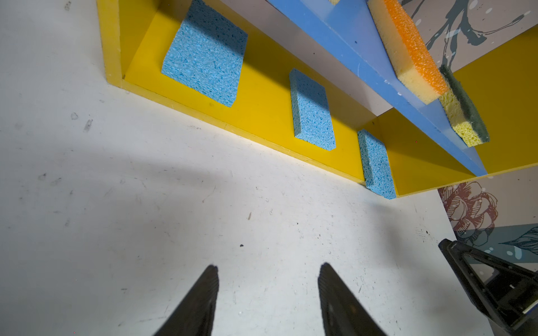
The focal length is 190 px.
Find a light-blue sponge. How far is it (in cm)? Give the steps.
Position in the image: (380, 183)
Endpoints: (368, 132), (382, 196)
Span in pixels = √((382 − 368)² + (196 − 132)²) = 66 px
Actual span ≈ 12.2 cm
Depth = focal length × actual span / span in pixels = 190 × 12.2 / 66 = 35.1 cm
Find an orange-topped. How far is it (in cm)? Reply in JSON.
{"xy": [413, 64], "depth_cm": 16.8}
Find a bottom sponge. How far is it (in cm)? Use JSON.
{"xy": [468, 125], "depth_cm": 25.0}
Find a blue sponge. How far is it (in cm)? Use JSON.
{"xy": [202, 62], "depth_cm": 20.4}
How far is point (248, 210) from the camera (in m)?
0.206
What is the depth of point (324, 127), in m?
0.299
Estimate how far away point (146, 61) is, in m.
0.185
